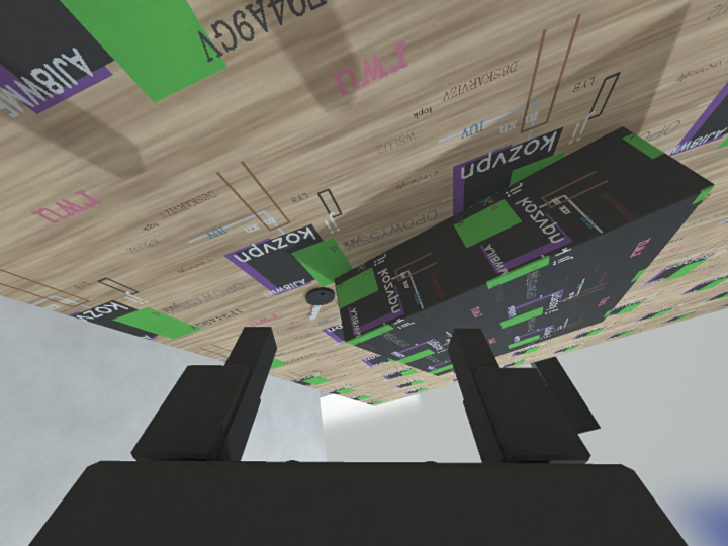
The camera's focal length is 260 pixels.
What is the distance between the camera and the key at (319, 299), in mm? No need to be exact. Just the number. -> 231
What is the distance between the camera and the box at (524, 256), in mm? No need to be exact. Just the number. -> 146
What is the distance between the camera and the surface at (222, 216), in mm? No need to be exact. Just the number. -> 143
